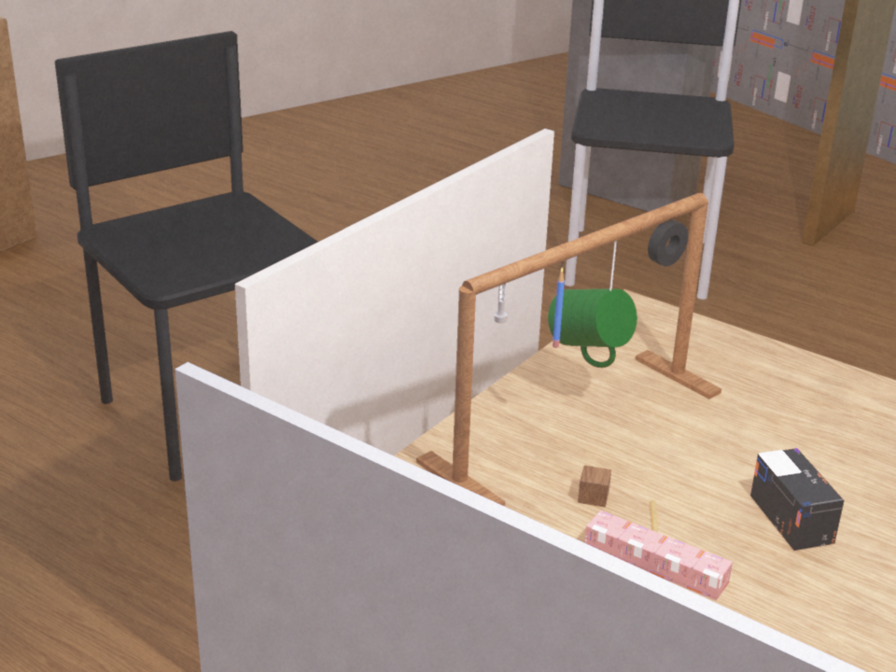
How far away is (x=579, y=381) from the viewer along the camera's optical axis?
2.14 metres

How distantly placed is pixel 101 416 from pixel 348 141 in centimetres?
189.8

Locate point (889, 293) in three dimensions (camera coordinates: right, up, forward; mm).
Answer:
(1280, 123, 3791)

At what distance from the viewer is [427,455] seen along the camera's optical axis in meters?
1.92

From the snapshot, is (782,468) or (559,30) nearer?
(782,468)

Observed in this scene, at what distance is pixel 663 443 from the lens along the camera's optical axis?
1.99m

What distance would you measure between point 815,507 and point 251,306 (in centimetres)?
82.3

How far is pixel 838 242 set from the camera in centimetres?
408.9

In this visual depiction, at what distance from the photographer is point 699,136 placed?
11.696ft

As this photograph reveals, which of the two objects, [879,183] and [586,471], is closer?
[586,471]

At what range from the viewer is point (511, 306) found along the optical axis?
2.48 metres

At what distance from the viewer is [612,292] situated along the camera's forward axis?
6.382 feet

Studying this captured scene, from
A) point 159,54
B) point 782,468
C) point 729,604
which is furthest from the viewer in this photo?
point 159,54

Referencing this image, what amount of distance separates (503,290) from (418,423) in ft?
2.03

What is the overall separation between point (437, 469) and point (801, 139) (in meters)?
3.39

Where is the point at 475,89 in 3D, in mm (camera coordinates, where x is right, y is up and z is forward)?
(111, 994, 5259)

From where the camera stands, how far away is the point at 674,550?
1710 millimetres
